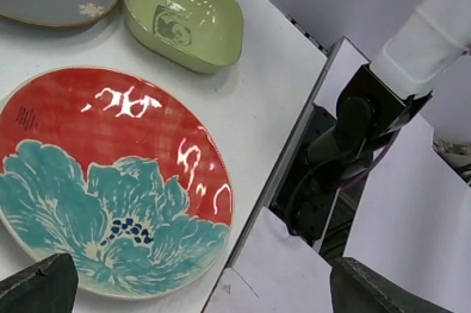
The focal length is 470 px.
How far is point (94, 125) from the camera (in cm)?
41.5
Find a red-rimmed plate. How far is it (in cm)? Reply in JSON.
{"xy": [105, 174], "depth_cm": 40.4}
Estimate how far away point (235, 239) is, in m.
0.467
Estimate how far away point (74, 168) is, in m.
0.389
